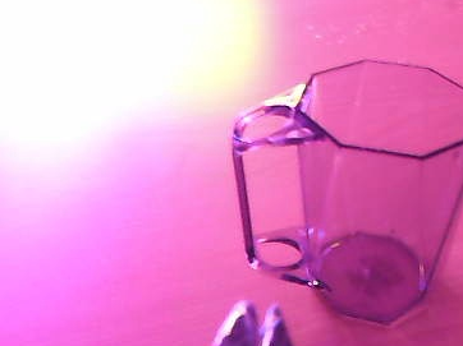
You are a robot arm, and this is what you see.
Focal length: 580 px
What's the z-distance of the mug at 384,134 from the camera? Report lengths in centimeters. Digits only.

29.2

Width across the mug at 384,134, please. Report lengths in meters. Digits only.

0.098

